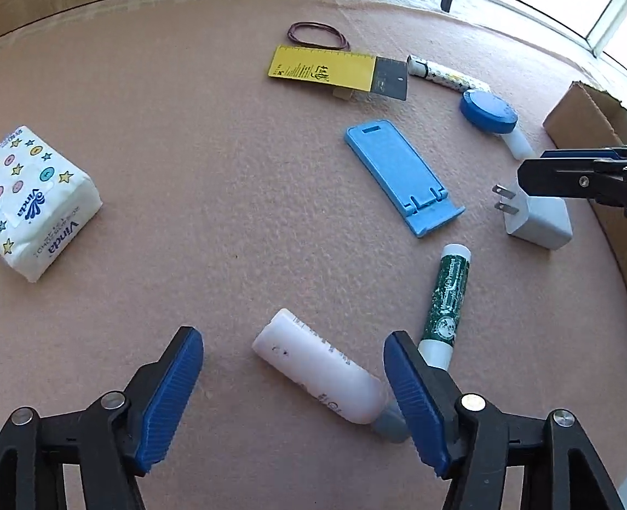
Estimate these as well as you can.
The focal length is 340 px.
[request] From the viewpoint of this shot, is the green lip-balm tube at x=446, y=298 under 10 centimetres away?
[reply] no
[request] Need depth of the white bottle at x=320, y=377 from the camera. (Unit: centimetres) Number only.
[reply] 11.7
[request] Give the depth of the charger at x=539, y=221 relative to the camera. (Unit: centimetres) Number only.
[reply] 17.0
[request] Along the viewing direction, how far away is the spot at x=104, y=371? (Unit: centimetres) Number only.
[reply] 11.2
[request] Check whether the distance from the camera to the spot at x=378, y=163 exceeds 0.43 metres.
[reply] no
